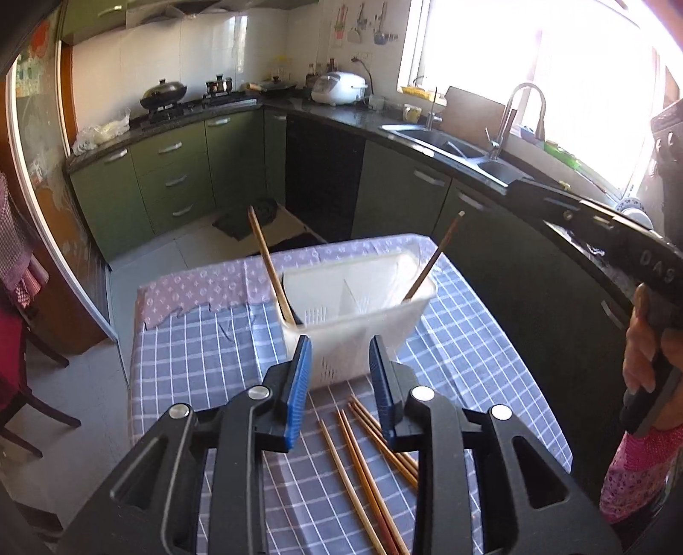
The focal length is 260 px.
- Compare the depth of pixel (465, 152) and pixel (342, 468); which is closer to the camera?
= pixel (342, 468)
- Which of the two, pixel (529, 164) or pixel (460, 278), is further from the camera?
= pixel (529, 164)
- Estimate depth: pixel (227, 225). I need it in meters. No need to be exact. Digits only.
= 1.68
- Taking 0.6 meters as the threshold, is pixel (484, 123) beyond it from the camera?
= Yep
